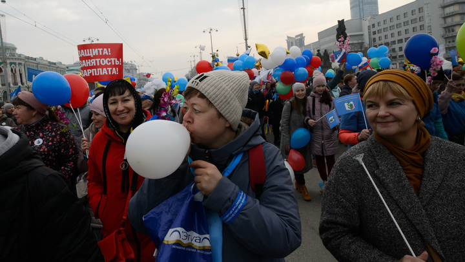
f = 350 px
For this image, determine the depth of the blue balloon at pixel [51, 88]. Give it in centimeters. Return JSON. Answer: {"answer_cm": 204.6}
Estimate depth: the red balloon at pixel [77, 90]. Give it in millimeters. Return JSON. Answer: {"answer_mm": 2321}
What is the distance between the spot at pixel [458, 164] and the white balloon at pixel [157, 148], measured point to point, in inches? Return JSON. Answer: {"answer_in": 38.6}
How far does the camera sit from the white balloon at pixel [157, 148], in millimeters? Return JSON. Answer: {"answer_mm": 1035}
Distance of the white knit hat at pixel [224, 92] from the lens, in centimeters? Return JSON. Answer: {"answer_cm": 112.7}
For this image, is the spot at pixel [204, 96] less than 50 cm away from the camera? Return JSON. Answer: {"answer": false}
